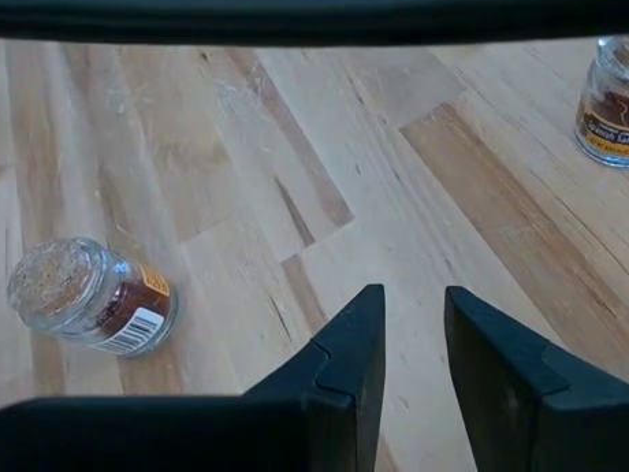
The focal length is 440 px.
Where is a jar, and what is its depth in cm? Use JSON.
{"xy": [90, 298], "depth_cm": 17.2}
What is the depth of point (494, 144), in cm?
22.0
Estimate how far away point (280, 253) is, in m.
0.22
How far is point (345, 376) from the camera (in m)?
0.06
